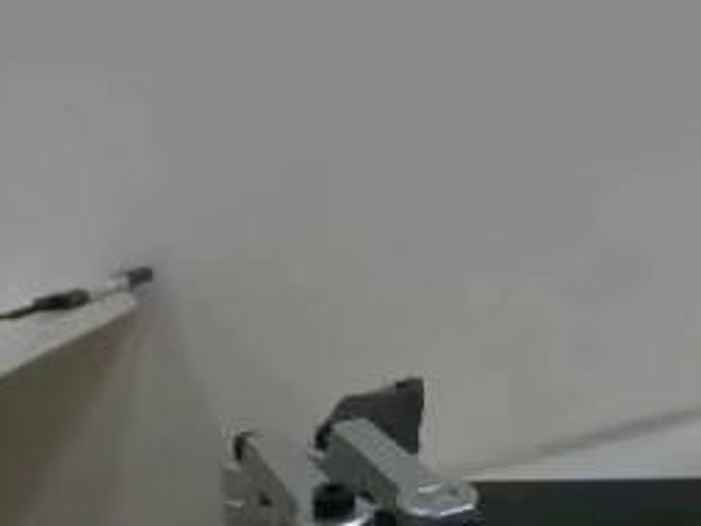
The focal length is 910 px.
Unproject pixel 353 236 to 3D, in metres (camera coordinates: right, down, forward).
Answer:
(0.005, -0.021, 0.711)

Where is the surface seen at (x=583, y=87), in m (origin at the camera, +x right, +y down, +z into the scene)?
(0.168, -0.128, 0.640)

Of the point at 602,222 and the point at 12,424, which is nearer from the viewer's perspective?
the point at 602,222

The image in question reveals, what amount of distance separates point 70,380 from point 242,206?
8.01 inches

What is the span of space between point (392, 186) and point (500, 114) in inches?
3.88

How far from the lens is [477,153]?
67.1cm

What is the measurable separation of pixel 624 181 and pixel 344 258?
0.725 feet

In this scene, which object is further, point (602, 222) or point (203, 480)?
point (203, 480)

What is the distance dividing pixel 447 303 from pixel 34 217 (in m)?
0.330

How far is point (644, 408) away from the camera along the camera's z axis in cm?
67.8

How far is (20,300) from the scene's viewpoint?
0.798 meters

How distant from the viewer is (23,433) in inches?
32.34

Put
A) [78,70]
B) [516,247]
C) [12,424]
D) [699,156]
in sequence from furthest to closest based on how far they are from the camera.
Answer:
[12,424] > [78,70] > [516,247] > [699,156]

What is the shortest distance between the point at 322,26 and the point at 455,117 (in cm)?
12.0

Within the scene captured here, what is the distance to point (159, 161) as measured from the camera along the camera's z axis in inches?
29.19

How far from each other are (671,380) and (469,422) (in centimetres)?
16.0

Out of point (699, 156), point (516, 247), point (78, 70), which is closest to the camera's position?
point (699, 156)

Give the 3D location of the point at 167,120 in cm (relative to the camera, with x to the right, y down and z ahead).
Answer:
(-13.4, -11.0, 73.3)

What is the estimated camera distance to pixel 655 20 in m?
0.615

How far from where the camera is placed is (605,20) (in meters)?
0.625

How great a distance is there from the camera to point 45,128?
0.761m

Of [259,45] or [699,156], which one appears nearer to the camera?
[699,156]

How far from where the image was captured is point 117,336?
780mm
